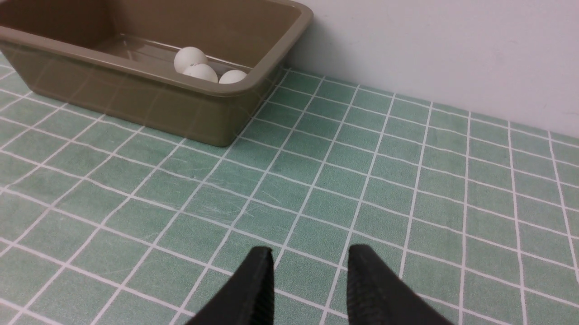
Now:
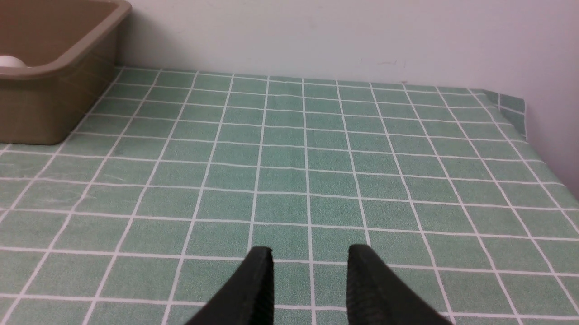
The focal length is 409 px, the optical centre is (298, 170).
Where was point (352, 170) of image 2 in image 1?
[516, 247]
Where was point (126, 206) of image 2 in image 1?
[279, 234]
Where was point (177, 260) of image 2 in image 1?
[321, 311]
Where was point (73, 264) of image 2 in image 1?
hidden
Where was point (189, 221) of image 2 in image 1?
[335, 267]
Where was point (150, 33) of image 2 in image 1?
[323, 40]
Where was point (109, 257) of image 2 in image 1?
hidden
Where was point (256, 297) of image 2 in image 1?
on the gripper
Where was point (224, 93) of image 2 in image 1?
[382, 116]
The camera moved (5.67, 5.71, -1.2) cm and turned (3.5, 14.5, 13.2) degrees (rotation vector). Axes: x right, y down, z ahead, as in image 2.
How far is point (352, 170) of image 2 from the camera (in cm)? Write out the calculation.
In image 1: (516, 247)
Lens distortion: small
Corrected for the turn = (516, 247) rotated by (-3.5, -14.5, -13.2) degrees = (412, 228)
Shift in x = 412 − 352 = 60 px
Pixels from centre = 412 − 298 = 114 px
Depth = (focal length × move right − pixels from centre × move ahead) / shift = (409 × 5.67 − 114 × (-1.2)) / 60 = (2319.03 − (-136.8)) / 60 = 2455.83 / 60 = 40.9 cm
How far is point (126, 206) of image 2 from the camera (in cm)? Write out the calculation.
In image 1: (279, 234)
Lens distortion: small
Corrected for the turn = (279, 234) rotated by (-3.5, -14.5, -13.2) degrees = (191, 278)
Shift in y = 278 − 206 = 72 px
Pixels from centre = 278 − 170 = 108 px
Depth = (focal length × move down − pixels from centre × move ahead) / shift = (409 × 5.71 − 108 × (-1.2)) / 72 = (2335.39 − (-129.6)) / 72 = 2464.99 / 72 = 34.2 cm
